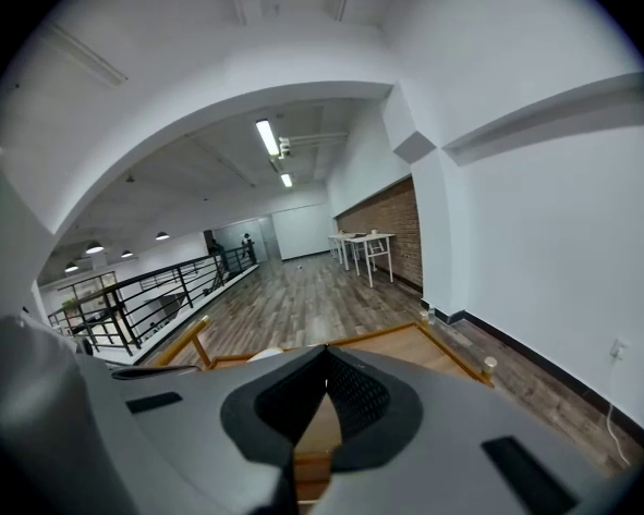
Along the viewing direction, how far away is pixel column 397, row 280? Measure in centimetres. 245.8 cm.
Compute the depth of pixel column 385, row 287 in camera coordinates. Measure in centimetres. 229.0 cm.
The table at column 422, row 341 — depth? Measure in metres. 0.358 m.
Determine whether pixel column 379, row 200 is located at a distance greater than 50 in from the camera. Yes.
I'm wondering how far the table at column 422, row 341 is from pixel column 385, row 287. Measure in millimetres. 2055 mm.
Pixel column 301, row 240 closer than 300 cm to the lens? No.
